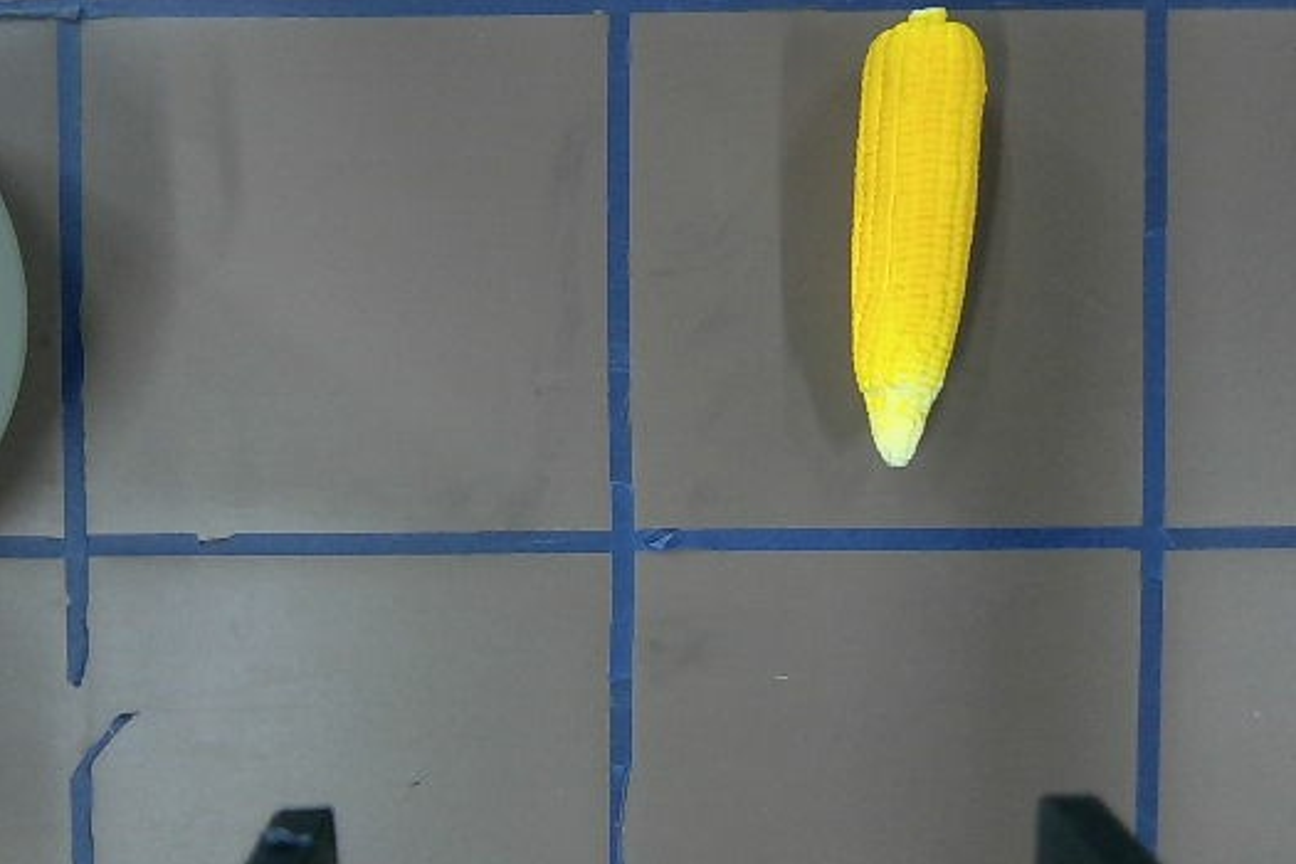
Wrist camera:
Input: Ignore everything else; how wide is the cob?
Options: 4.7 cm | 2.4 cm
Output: 4.7 cm
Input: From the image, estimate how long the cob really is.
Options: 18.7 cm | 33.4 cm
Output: 18.7 cm
